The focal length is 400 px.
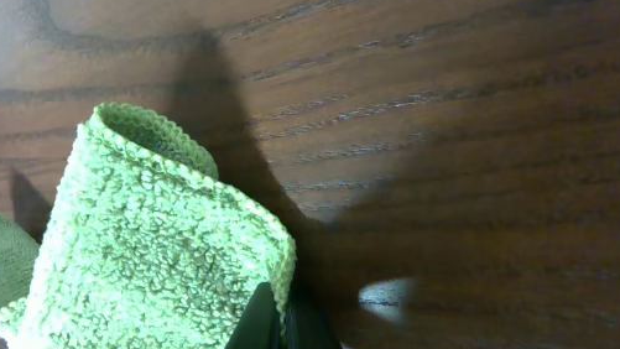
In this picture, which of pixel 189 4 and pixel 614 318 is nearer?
pixel 614 318

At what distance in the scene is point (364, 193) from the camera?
0.087 meters

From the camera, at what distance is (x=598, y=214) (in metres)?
0.068

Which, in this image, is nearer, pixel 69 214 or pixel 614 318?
pixel 614 318

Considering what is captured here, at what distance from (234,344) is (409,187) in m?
0.044

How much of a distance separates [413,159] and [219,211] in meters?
0.044

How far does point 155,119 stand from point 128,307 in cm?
4.6

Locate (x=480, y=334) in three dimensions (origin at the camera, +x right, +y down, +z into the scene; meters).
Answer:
(0.032, 0.030, 0.080)

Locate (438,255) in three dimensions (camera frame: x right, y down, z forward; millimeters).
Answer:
(25, 16, 81)

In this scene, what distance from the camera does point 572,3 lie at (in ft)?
0.213

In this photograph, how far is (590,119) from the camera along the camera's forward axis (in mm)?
66

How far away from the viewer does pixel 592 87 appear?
0.215 ft

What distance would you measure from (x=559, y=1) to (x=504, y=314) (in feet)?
0.178

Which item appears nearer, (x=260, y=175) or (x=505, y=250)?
(x=505, y=250)

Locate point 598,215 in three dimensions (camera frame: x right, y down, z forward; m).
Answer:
(0.046, 0.007, 0.068)

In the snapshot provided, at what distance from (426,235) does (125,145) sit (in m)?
0.067

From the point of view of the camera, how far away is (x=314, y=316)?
0.077m

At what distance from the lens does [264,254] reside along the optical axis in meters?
0.092

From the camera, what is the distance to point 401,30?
78 mm

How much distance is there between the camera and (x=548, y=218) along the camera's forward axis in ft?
0.233

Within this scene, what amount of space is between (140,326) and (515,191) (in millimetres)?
86
